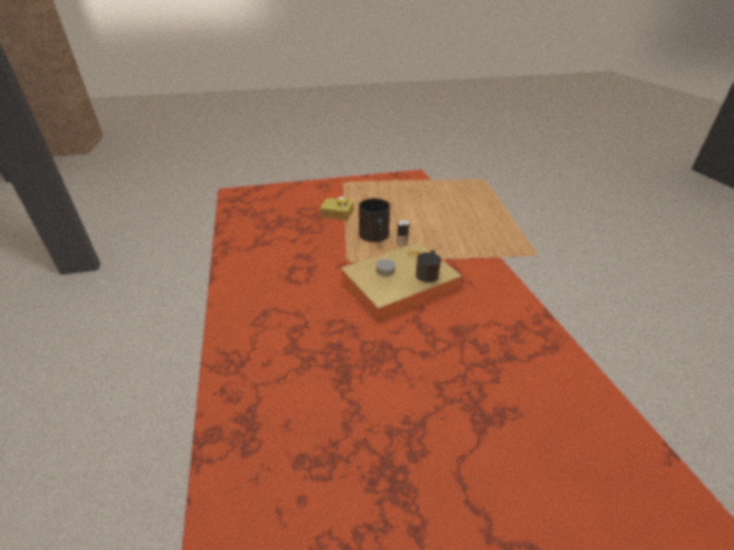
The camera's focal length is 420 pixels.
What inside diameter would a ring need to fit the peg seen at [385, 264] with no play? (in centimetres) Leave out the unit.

3.7

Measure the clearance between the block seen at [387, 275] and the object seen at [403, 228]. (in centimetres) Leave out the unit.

4.3

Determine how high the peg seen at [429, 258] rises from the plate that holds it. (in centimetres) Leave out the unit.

3.8

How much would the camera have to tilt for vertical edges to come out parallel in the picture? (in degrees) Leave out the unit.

36

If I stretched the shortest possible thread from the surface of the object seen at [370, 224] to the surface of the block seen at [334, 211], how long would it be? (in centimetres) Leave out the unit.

5.4

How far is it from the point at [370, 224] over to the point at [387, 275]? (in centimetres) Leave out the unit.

17.8

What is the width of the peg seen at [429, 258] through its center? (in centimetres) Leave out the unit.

4.5

